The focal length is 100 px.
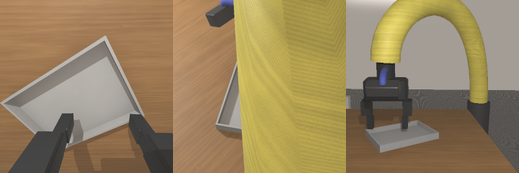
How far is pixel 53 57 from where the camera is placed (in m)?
0.128

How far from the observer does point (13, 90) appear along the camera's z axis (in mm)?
151

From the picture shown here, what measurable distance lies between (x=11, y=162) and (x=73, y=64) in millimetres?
246

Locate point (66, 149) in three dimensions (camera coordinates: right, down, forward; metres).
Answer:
(-0.036, 0.115, 0.195)

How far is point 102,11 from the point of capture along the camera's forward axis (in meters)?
0.105

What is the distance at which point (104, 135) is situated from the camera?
175 mm

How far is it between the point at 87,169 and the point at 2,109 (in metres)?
0.195

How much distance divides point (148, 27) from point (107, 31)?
0.043 m

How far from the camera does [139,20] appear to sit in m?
0.105

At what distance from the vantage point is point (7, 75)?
14.2cm

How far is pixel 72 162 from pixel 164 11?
0.273 m

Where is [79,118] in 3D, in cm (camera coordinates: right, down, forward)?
(-1.0, 4.8, 16.0)

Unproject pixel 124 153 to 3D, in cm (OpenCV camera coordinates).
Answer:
(7.1, 12.5, 19.1)

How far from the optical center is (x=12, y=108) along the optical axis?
5.84 inches

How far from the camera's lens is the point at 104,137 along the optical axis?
177mm

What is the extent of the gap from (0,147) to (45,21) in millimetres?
231

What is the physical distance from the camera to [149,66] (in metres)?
0.123
